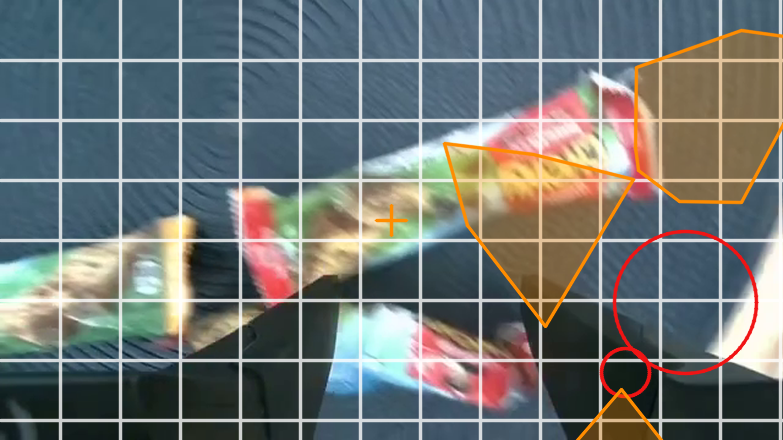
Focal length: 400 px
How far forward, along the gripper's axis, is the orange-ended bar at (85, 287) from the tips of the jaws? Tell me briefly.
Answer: Around 2.2 cm to go.
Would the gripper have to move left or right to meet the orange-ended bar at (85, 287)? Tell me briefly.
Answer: Left!
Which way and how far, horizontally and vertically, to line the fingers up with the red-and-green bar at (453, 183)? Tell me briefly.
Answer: 0.8 cm right and 2.4 cm up to line up with the red-and-green bar at (453, 183).
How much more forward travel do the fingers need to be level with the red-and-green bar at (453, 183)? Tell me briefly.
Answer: 2.3 cm or so.
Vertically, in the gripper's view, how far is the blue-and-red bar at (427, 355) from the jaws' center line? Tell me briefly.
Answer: I'd say 2.4 cm down.
